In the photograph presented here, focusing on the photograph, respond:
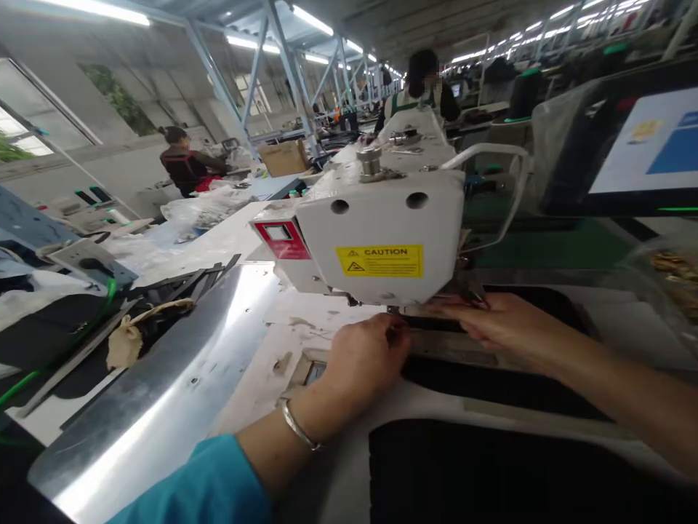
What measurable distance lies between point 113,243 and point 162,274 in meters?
0.609

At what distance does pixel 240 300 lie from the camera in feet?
5.955

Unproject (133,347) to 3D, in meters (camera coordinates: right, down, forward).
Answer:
(-0.359, 0.189, 0.345)

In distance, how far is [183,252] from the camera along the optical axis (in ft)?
2.273

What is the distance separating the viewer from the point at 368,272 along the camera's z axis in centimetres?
19.6

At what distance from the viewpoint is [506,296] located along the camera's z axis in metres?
0.252

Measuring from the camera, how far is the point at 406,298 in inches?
8.77

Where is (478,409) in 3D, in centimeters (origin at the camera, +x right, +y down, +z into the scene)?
(12.0, 18.5, 23.1)

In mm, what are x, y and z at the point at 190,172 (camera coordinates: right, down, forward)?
(-1591, -1195, 2180)

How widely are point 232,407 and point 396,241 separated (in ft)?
1.046

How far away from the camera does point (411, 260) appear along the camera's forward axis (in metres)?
0.175

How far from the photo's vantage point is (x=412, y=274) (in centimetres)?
18.7

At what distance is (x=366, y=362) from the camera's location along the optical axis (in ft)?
0.713

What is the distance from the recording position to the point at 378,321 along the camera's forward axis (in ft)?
0.809
